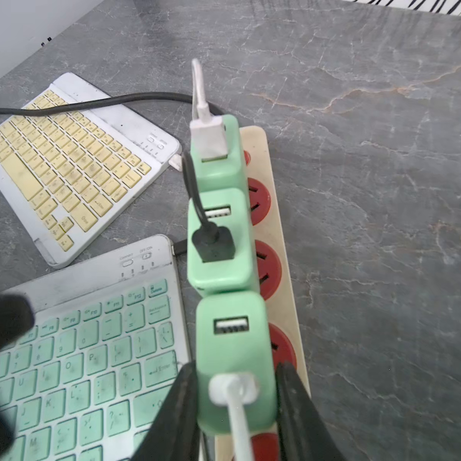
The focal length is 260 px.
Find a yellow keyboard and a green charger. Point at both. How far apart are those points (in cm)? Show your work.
Yellow keyboard: at (73, 171), depth ≈ 25.7 cm
Green charger: at (232, 333), depth ≈ 8.8 cm
Gap across the image ≈ 18.3 cm
Depth gap = 25.7 - 8.8 = 16.9 cm
Straight-line distance = √(gap across the image² + depth gap²) = √(18.3² + 16.9²) = 24.9 cm
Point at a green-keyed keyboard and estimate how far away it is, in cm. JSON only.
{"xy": [79, 383], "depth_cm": 16.4}
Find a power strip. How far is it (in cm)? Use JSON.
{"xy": [276, 287], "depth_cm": 13.0}
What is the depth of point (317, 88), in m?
0.25
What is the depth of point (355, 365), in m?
0.14
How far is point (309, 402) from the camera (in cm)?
7.3
